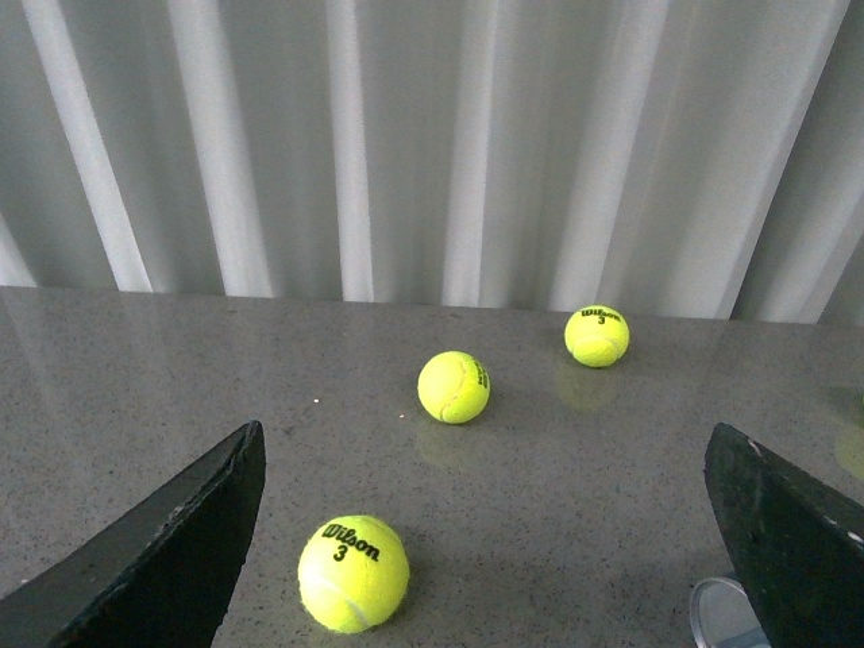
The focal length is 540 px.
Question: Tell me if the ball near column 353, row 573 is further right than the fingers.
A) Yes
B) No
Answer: B

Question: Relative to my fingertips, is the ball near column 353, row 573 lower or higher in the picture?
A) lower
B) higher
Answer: A

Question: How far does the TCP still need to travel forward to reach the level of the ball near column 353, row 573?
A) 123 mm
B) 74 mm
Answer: A

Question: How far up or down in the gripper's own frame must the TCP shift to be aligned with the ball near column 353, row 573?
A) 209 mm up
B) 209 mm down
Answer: B

